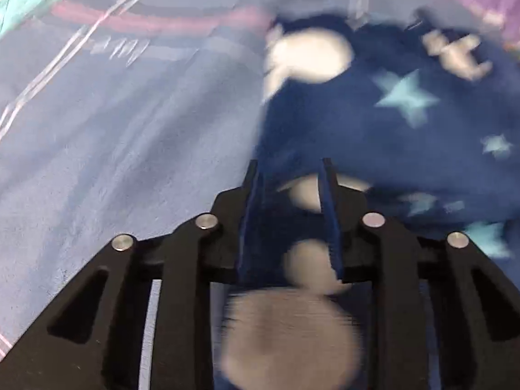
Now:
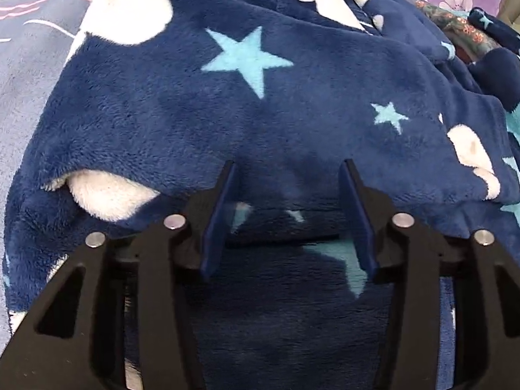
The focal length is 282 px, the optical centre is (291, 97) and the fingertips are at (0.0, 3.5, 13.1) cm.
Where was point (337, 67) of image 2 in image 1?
[466, 106]
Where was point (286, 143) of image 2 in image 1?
[434, 162]
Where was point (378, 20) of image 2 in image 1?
[486, 66]
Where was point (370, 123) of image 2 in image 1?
[487, 150]
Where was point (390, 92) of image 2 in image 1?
[501, 127]
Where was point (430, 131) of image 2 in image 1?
out of view
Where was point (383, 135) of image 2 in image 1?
[496, 159]
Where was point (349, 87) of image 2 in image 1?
[473, 122]
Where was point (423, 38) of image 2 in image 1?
out of view
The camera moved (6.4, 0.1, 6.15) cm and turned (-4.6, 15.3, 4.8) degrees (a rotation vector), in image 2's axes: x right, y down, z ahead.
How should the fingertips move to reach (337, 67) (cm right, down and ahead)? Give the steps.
Same point in image 1: (466, 106)
Lens distortion: too large to triangulate
Depth by eye ≈ 18.1 cm
Right of the camera = (x - centre x) * depth / focal length = (337 - 291) * 18.1 / 282 = 3.0 cm
Down from the camera = (y - centre y) * depth / focal length = (67 - 97) * 18.1 / 282 = -1.9 cm
Offset = (right, down, depth) - fingertips = (3.0, -1.9, 18.1) - (0.0, 3.5, 13.1) = (3.0, -5.4, 5.0) cm
Between the fingers? no
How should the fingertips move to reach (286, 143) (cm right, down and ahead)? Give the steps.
Same point in image 1: (434, 162)
Lens distortion: too large to triangulate
Depth by eye ≈ 14.1 cm
Right of the camera = (x - centre x) * depth / focal length = (286 - 291) * 14.1 / 282 = -0.2 cm
Down from the camera = (y - centre y) * depth / focal length = (143 - 97) * 14.1 / 282 = 2.3 cm
Offset = (right, down, depth) - fingertips = (-0.2, 2.3, 14.1) - (0.0, 3.5, 13.1) = (-0.2, -1.2, 1.0) cm
Between the fingers? maybe
